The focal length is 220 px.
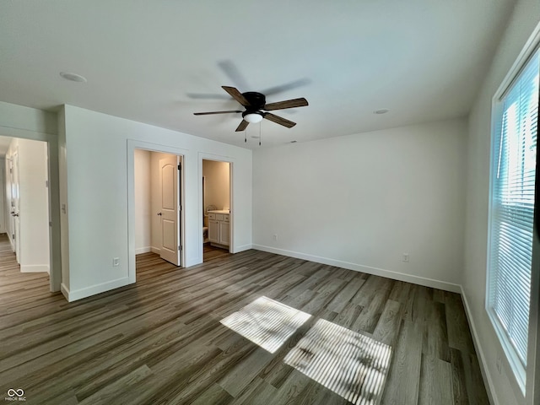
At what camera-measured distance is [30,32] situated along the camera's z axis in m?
1.50

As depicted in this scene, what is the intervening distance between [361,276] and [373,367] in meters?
2.13

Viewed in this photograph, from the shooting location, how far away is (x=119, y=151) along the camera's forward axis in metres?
3.25

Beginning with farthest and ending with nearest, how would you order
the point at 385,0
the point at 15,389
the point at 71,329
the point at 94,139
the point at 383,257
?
the point at 383,257 > the point at 94,139 > the point at 71,329 > the point at 15,389 > the point at 385,0

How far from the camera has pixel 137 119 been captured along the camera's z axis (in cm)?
329

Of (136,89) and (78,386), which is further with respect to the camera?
(136,89)

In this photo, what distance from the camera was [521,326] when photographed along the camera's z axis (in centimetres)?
122

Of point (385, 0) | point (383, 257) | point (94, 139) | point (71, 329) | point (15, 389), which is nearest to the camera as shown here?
point (385, 0)

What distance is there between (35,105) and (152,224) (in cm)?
297

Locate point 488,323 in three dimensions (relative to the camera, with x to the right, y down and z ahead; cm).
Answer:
(166, 92, 169)

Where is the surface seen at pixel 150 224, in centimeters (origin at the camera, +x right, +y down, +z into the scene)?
(-280, 51, 523)

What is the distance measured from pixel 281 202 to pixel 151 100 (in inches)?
126

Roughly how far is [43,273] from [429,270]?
639 cm

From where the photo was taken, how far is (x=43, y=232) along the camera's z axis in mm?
4008

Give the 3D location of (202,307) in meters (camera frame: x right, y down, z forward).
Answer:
(-0.83, 1.29, 2.73)

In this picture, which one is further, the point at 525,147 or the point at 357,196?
the point at 357,196

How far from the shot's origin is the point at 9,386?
5.30 ft

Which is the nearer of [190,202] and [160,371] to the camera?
[160,371]

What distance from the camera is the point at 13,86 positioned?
2.26 m

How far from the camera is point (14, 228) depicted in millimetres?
4875

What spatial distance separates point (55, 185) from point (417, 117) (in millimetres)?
5163

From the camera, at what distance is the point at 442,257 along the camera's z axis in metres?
3.31

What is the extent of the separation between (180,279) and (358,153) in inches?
146
